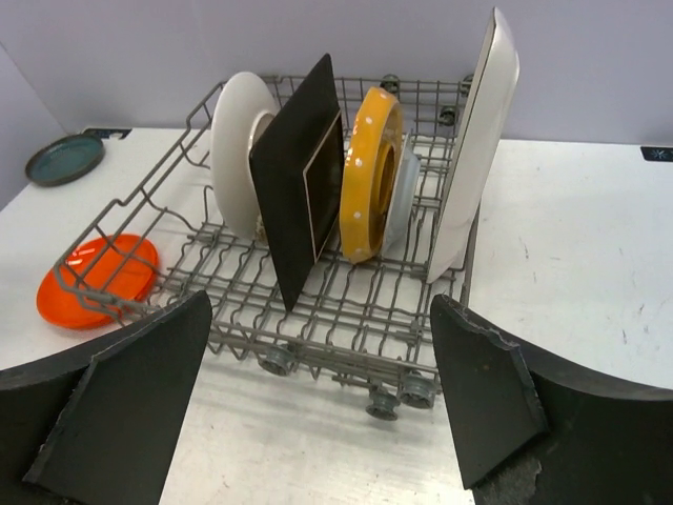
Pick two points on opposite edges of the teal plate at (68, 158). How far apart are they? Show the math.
True size ≈ 13.7 cm
Opposite edges: (30, 178), (102, 142)
Apparent size = √((102 − 30)² + (178 − 142)²) = 80 px
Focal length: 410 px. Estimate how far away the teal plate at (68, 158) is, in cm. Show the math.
Distance = focal length × true size ÷ apparent size = 410 × 13.7 ÷ 80 = 70.2 cm
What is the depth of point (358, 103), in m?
0.658
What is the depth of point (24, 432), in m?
0.061
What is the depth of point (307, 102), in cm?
39.0
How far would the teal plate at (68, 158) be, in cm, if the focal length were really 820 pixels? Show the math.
Distance = focal length × true size ÷ apparent size = 820 × 13.7 ÷ 80 = 140.4 cm
